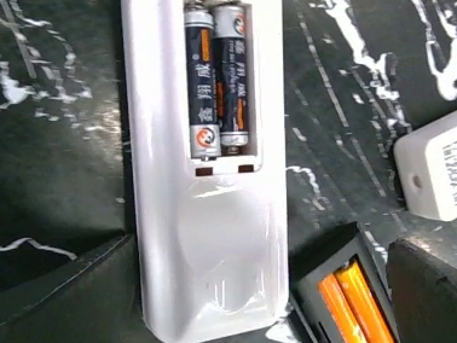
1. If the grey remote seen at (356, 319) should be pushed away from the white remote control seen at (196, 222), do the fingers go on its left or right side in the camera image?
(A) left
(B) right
A
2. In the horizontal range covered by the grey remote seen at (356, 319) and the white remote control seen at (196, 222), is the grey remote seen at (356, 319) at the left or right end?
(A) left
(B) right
B
